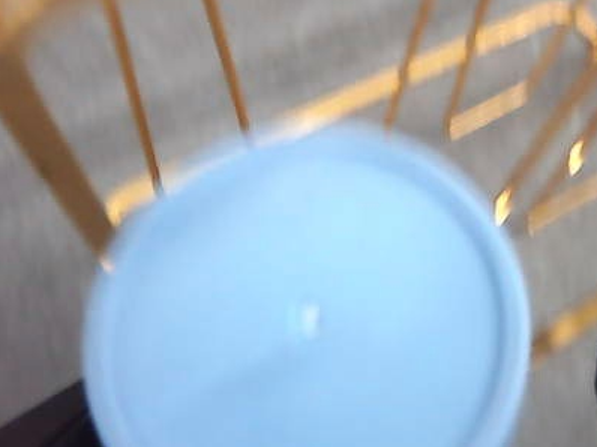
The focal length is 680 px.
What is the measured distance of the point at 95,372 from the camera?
0.285 ft

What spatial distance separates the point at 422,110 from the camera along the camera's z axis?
28.4 centimetres

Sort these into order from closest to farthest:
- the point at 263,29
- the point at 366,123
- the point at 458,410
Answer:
1. the point at 458,410
2. the point at 366,123
3. the point at 263,29

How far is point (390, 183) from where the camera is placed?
9.7 centimetres

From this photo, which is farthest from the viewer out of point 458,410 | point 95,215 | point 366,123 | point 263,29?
point 263,29

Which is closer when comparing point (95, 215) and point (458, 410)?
point (458, 410)

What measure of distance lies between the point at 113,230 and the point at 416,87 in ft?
0.58

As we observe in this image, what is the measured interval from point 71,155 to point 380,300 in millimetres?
65

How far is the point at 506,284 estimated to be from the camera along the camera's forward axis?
8.8cm

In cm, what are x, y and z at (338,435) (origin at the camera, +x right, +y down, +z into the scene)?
(0.5, 2.5, 8.1)

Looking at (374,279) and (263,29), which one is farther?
(263,29)

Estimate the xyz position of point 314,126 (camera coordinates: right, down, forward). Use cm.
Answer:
(0.6, -4.0, 28.1)

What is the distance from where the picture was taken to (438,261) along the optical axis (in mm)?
91

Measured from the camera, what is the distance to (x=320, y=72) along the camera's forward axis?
294mm

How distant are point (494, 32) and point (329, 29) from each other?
7.6 cm

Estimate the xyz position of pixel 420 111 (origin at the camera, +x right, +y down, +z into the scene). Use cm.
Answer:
(5.2, -4.7, 28.4)

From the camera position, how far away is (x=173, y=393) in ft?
0.28

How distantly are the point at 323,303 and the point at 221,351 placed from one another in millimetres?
14

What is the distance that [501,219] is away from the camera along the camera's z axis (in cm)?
25.9

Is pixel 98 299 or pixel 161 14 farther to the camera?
pixel 161 14

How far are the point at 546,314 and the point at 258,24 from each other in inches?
6.93

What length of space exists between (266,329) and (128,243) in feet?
0.07

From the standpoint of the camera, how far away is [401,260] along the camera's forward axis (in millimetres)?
91
